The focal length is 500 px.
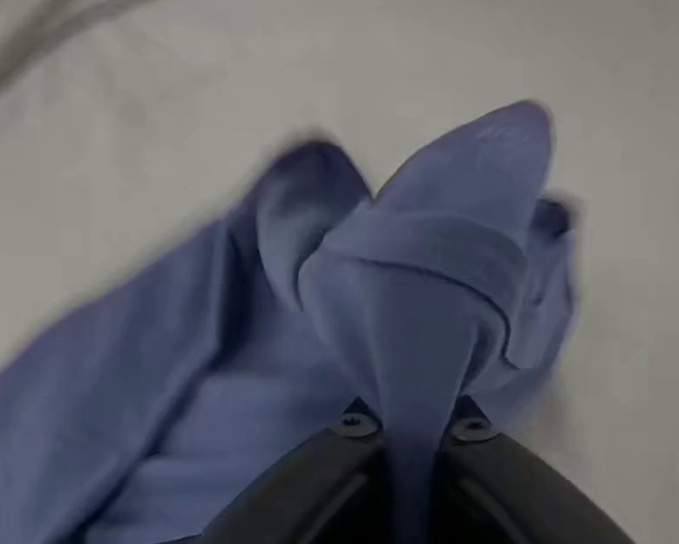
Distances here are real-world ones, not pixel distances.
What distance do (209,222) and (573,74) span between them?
26.2cm

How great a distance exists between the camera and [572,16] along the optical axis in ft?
1.103

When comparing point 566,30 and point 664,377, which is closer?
point 664,377

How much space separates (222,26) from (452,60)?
0.519 feet

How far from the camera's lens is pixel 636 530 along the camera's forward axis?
7.27 inches

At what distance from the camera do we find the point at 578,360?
22.0 cm

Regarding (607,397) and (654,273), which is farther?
(654,273)

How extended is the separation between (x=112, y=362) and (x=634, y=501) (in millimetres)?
235

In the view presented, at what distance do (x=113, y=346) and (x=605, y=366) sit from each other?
0.732 ft

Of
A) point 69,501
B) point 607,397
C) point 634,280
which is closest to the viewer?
point 69,501

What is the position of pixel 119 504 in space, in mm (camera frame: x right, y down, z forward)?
(-88, 94, 176)

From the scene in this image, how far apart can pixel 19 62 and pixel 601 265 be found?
0.392 m

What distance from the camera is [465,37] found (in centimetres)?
31.1

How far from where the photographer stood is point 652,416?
20.8 cm

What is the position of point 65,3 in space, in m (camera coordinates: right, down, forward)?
(-0.218, -0.188, 0.307)

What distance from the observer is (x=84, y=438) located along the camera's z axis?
180 millimetres

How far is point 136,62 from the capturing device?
0.285 meters

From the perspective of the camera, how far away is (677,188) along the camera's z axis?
26.6 cm

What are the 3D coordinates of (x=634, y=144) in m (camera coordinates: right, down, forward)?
(0.193, -0.079, 0.279)

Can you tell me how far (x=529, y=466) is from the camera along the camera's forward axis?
7.8 cm

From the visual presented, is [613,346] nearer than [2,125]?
Yes

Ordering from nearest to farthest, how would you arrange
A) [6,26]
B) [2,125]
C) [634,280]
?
[634,280] → [2,125] → [6,26]

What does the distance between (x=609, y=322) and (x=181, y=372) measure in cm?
20.2
